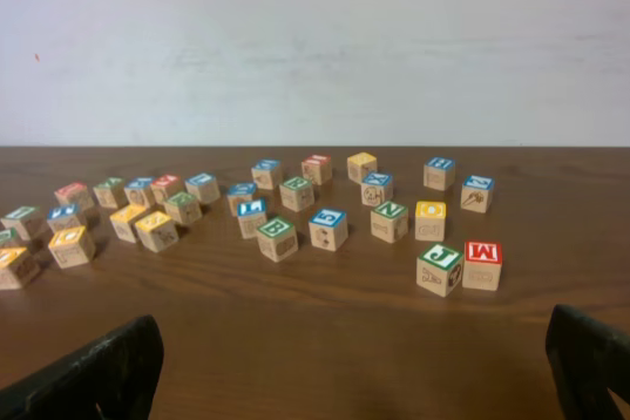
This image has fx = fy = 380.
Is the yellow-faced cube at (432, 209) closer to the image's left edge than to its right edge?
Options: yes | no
no

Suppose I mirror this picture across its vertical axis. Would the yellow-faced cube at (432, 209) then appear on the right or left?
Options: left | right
left

